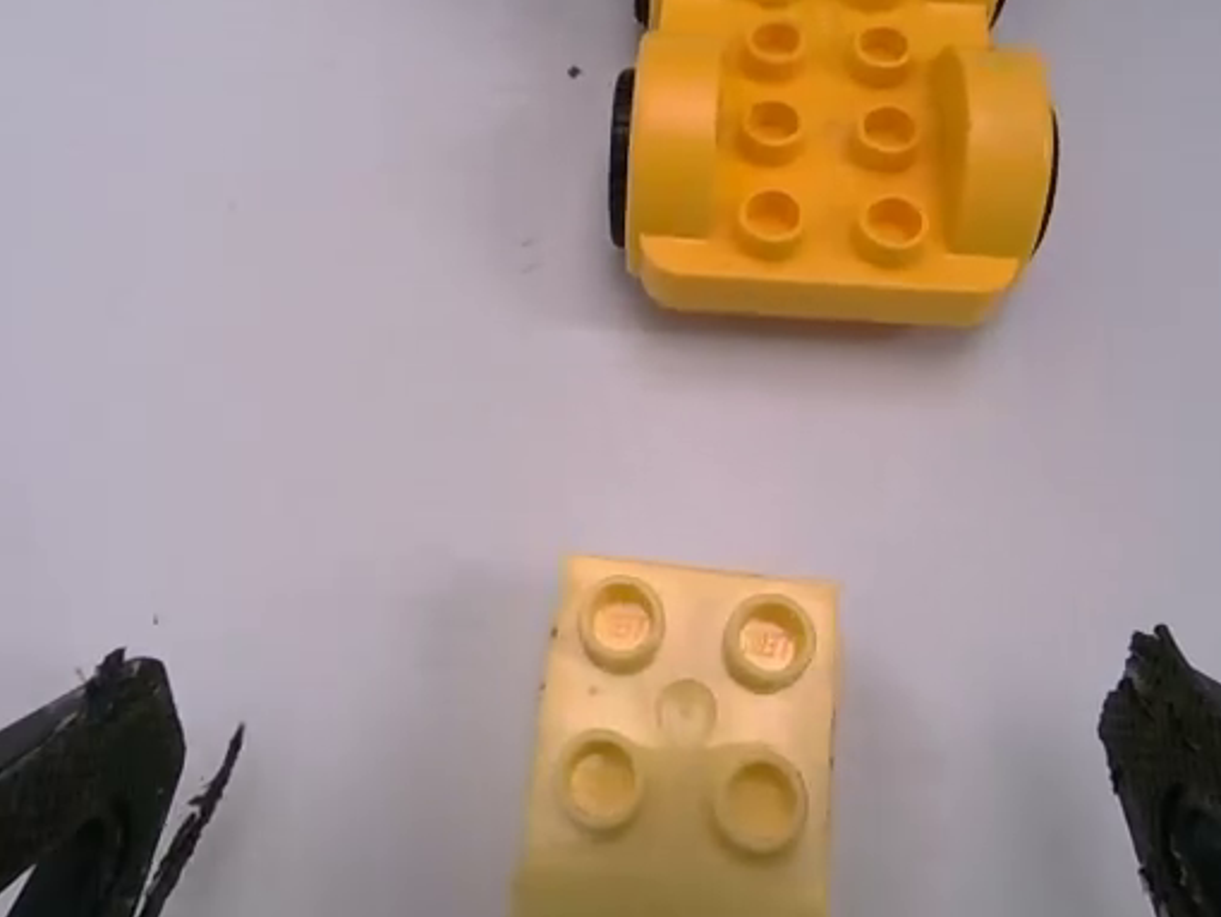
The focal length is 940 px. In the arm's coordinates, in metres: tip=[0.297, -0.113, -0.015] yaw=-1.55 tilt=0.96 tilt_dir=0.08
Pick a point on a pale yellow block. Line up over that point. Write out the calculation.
Pale yellow block: at (678, 750)
Going straight down, the gripper lands at: (635, 720)
Error right in the image ≈ 0.005 m
Error up in the image ≈ -0.002 m
Image right, in the arm's axes = (cos(yaw), sin(yaw)) = (cos(-1.55), sin(-1.55)) = (0.021, -1.000)
Image up, in the arm's axes = (-sin(yaw), cos(yaw)) = (1.000, 0.021)
Move = error right · image right + error up · image up = 0.005 · (0.021, -1.000) + (-0.002) · (1.000, 0.021) = (-0.002, -0.005) m
Target = tip + move = (0.297, -0.113) + (-0.002, -0.005) = (0.295, -0.118) m
Length of the move = √((-0.002)² + (-0.005)²) = 0.005 m
Lined up before the move (within 0.02 m)? 0.005 < 0.02, so yes
